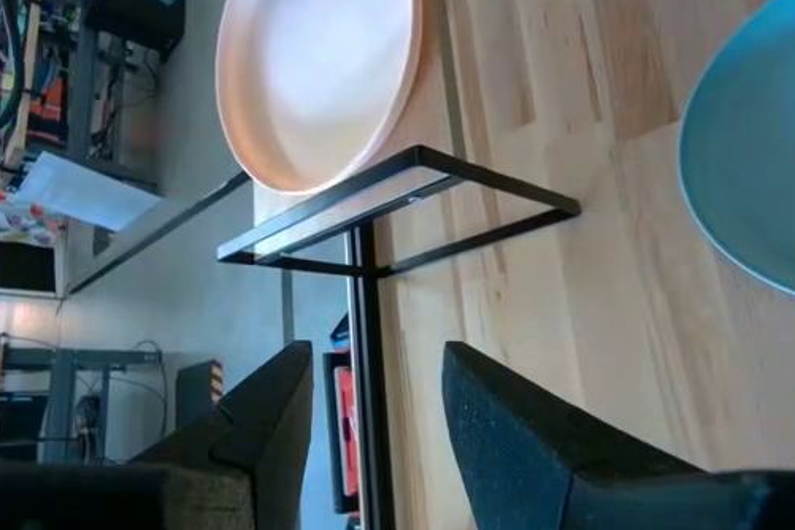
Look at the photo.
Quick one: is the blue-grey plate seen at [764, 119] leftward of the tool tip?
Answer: nope
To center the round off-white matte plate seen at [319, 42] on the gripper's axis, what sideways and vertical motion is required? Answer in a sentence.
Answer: Shift 2 centimetres left and 9 centimetres up.
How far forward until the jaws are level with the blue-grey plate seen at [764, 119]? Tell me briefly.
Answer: Approx. 20 centimetres.
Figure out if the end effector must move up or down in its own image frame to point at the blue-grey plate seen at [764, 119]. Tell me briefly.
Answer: Up in the wrist-cam view.
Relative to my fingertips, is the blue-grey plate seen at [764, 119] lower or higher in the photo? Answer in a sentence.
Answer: The blue-grey plate seen at [764, 119] is higher in the photo.
